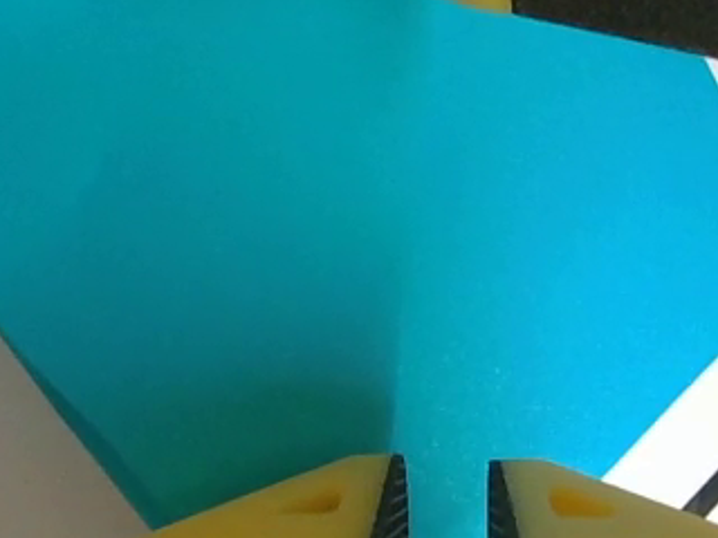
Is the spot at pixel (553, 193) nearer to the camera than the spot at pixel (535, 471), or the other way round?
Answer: the spot at pixel (535, 471)
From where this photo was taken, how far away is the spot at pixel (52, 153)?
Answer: about 9.5 cm
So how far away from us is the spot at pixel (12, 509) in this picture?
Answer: about 9.5 cm
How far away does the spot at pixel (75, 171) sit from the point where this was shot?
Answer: about 9.6 cm
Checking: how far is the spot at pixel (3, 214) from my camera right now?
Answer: about 9.4 cm
